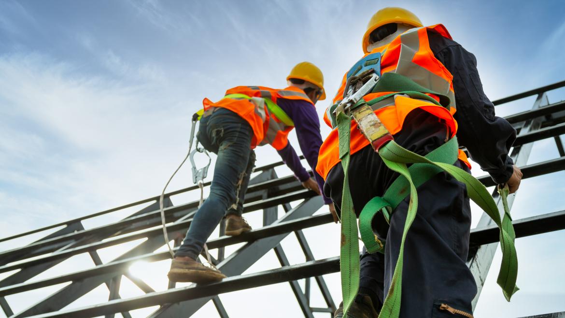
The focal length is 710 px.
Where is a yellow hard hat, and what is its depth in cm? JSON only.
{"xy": [389, 19], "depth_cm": 292.4}
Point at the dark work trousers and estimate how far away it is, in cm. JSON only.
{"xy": [425, 233], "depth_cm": 214.8}
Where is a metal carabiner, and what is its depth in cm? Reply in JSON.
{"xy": [202, 170], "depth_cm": 416.0}
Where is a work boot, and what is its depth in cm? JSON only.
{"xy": [193, 272], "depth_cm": 335.8}
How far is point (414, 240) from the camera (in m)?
2.150
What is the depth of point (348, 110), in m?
2.479
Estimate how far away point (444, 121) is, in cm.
238.6
